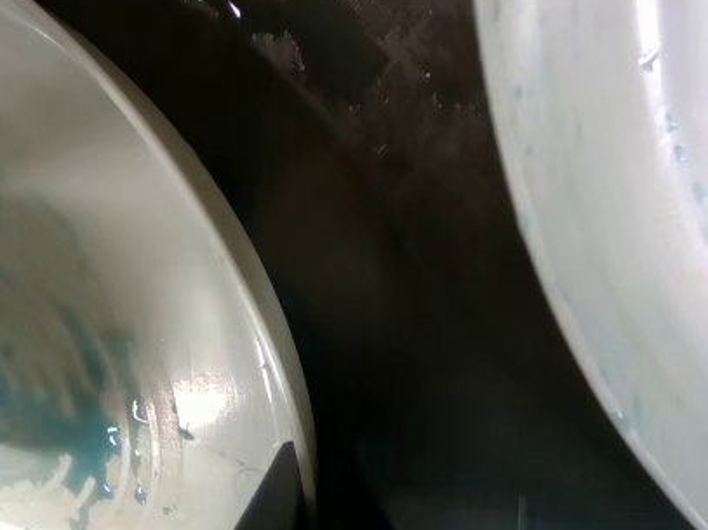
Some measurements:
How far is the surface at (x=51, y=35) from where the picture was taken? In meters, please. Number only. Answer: 0.085
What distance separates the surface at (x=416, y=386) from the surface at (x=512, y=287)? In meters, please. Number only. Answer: 0.021
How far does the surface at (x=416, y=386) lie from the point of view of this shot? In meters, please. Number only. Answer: 0.087
